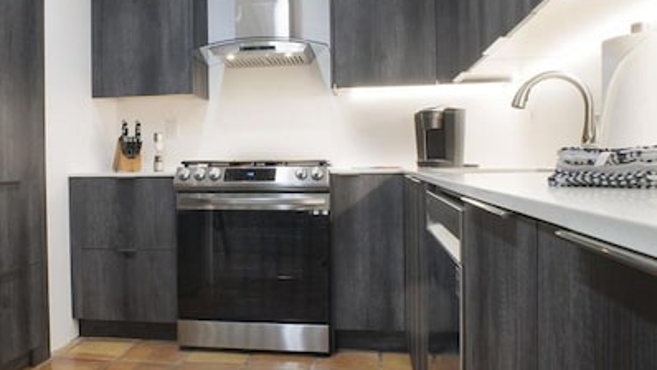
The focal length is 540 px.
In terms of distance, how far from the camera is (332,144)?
11.2 feet

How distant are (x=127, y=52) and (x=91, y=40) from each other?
0.81 feet

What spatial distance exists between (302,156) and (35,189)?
1592 millimetres

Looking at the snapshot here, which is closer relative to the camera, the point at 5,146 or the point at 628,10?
the point at 628,10

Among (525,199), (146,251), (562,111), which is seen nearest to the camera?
(525,199)

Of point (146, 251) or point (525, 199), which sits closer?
point (525, 199)

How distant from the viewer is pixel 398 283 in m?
2.88

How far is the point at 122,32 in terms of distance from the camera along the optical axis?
3113 mm

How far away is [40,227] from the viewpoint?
2501mm

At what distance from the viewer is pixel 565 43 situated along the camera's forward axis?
2230mm

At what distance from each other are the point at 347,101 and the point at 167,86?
1.11 meters

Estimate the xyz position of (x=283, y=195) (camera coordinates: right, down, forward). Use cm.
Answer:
(-24, 5, 281)

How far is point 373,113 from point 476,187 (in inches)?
90.8

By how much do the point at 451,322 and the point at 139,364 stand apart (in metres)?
1.83

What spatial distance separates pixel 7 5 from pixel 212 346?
6.36ft

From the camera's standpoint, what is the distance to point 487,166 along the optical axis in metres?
3.31

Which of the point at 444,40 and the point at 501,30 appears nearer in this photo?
the point at 501,30

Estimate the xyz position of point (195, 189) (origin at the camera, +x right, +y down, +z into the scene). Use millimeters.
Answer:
(-712, 22, 2819)

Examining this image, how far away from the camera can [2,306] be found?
86.8 inches

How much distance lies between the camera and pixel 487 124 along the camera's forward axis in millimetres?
3322

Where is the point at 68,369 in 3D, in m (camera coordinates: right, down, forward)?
(-1.27, 0.90, 2.51)

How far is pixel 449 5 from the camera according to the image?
303 centimetres

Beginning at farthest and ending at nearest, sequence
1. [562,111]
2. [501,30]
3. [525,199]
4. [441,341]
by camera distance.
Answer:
1. [562,111]
2. [501,30]
3. [441,341]
4. [525,199]
